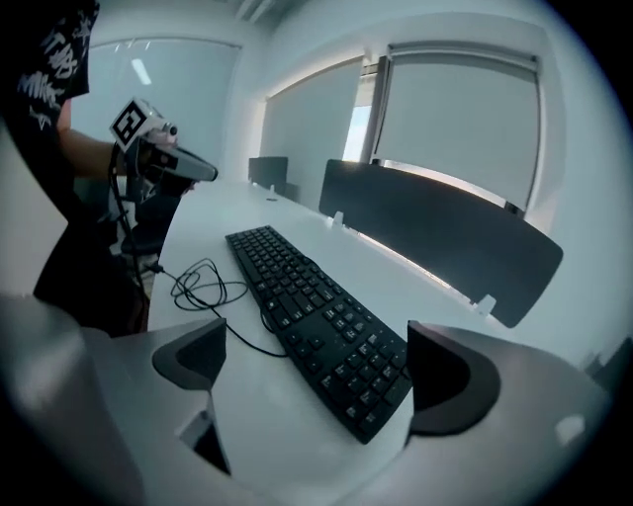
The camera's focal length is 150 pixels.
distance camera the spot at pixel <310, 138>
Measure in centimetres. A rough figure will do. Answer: 84 centimeters from the camera.
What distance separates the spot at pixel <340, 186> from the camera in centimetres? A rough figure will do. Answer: That's 53 centimeters.
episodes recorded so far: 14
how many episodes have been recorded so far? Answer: 14 episodes have been recorded so far.
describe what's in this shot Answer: A gripper's two dark-tipped jaws reach over a white desk with a black keyboard and its cable, while a person at the left holds another device with a square marker, and there are dark divider panels and covered windows behind.
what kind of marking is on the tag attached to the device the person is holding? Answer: It has a black and white square marker pattern.
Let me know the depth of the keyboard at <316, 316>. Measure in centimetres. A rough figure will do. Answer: Its depth is about 19 centimeters.
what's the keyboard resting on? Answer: It's resting on a white desk.
